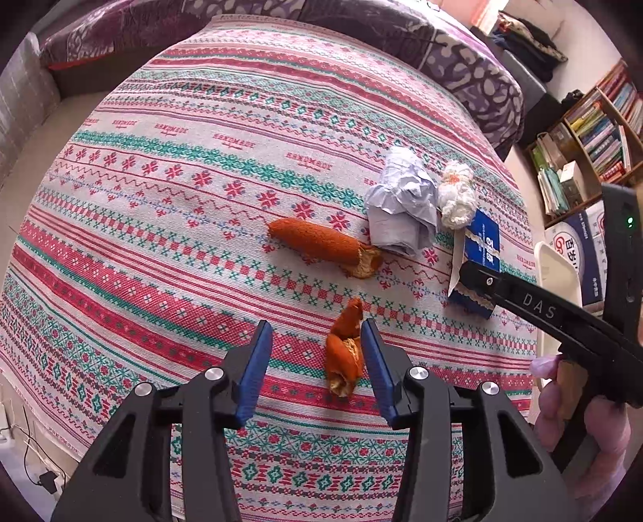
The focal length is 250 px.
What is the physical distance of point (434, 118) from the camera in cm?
25.9

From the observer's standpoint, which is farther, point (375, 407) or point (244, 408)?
point (375, 407)

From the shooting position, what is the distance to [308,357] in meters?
0.154

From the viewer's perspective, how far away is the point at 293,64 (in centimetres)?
23.4

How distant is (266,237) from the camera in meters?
0.173

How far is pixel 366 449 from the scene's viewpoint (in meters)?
0.141

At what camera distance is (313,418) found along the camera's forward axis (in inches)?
5.57

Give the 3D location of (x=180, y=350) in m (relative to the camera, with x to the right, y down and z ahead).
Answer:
(-0.089, 0.055, 0.137)

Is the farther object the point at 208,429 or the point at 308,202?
the point at 308,202

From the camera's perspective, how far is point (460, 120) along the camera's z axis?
28.7 centimetres

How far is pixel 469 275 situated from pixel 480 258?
0.113ft

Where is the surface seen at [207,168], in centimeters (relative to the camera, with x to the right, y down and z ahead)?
(-8.8, -7.9, 17.6)

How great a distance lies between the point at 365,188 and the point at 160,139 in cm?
19.8

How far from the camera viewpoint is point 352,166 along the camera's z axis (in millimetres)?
206

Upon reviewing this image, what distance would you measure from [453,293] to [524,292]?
63 millimetres

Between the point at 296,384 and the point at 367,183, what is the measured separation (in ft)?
0.558

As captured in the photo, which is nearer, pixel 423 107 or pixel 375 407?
pixel 375 407

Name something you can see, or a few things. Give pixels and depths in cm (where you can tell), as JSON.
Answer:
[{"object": "bookshelf", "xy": [594, 136]}, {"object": "patterned tablecloth", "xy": [168, 209], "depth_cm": 16.1}, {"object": "white wadded wrapper", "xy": [456, 196], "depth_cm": 18.1}, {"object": "long orange peel", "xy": [321, 244], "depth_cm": 16.2}, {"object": "small curled orange peel", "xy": [345, 353], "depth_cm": 13.9}]
